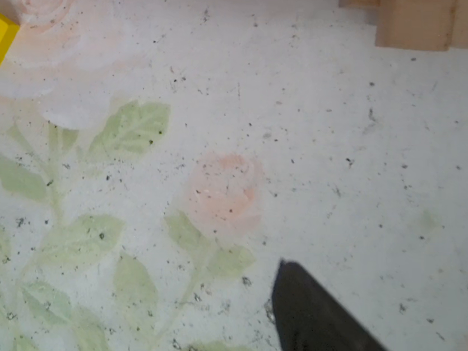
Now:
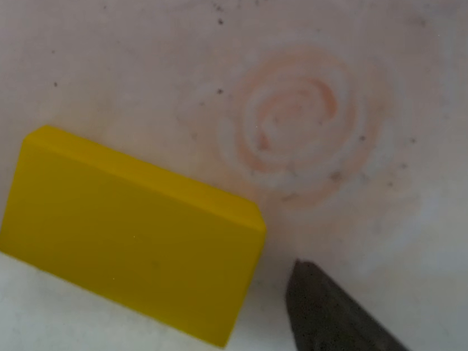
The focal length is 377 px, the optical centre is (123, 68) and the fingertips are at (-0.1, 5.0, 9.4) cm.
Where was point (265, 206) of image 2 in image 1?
[23, 28]
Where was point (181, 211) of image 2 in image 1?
out of view
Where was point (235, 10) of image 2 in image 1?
out of view
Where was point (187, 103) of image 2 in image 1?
out of view
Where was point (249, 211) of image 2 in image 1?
[10, 22]
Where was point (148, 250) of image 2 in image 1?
out of view
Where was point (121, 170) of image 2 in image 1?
out of view
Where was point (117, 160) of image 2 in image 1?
out of view
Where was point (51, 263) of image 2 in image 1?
out of view
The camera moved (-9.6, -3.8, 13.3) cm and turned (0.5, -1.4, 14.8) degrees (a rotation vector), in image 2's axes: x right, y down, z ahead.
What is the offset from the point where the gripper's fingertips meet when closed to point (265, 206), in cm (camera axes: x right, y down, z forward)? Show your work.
In image 1: (23, 28)
Lens distortion: small
Without the rotation = (23, 28) rotated by (-0.5, 1.4, -14.8) degrees = (26, 57)
Disparity in x = 26 - 265 = -239 px
Pixels from centre = 26 - 123 = -97 px
Depth = (focal length * move right - pixels from centre * move ahead) / disparity = (377 * (-9.6) - (-97) * 13.3) / (-239) = (-3619.2 - (-1290.1)) / (-239) = -2329.1 / (-239) = 9.7 cm
Right of the camera ≈ 3.7 cm
Down from the camera ≈ 3.3 cm
Offset = (right, down, depth) - fingertips = (3.7, 3.3, 9.7) - (-0.1, 5.0, 9.4) = (3.8, -1.7, 0.3) cm
If I closed now, would that point be between the fingertips? maybe
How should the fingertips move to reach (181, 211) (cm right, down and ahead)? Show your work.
In image 1: out of view, so can't triangulate
Depth ≈ 8.6 cm
Right of the camera ≈ 1.3 cm
Down from the camera ≈ 3.1 cm
Offset = (right, down, depth) - fingertips = (1.3, 3.1, 8.6) - (-0.1, 5.0, 9.4) = (1.4, -1.9, -0.8) cm
If I closed now, would that point be between the fingertips? no
